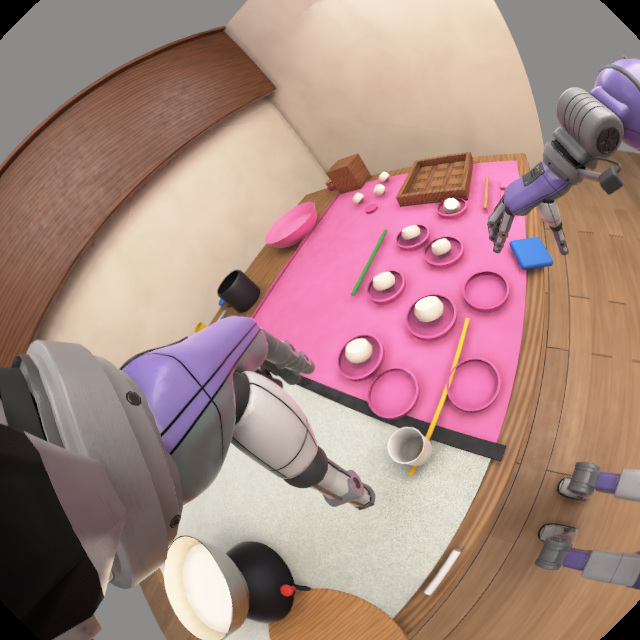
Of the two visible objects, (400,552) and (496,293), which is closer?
(400,552)

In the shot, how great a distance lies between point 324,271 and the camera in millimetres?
940

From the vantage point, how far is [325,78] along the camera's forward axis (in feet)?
3.717

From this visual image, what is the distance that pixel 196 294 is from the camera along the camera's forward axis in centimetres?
136.0

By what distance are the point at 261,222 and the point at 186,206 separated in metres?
0.524

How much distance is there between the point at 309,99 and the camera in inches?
52.28

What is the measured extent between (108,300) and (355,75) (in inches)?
75.04

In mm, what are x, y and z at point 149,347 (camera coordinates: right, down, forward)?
(-937, 151, 1189)

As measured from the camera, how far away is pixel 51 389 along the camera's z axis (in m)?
0.027

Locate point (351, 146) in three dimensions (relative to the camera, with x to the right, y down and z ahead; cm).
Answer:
(23.2, -127.7, 157.9)

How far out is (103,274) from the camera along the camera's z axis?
3.155ft

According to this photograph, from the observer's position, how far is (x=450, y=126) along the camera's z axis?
1.086 m

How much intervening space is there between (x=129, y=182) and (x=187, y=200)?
1.278 feet

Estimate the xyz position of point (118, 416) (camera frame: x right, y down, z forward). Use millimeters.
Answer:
(-37, 18, 35)

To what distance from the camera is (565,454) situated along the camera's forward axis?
0.599 metres

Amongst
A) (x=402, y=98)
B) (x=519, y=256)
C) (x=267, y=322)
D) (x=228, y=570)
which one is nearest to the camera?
(x=228, y=570)

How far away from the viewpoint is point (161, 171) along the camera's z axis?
107.2 cm

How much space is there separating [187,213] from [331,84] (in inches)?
48.83

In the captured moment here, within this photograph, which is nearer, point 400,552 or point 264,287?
point 400,552

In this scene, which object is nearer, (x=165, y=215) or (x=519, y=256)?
(x=519, y=256)

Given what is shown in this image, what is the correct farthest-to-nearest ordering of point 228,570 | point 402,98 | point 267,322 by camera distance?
point 402,98 > point 267,322 > point 228,570

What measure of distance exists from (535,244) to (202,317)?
1564mm

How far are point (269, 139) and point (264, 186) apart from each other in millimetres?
396
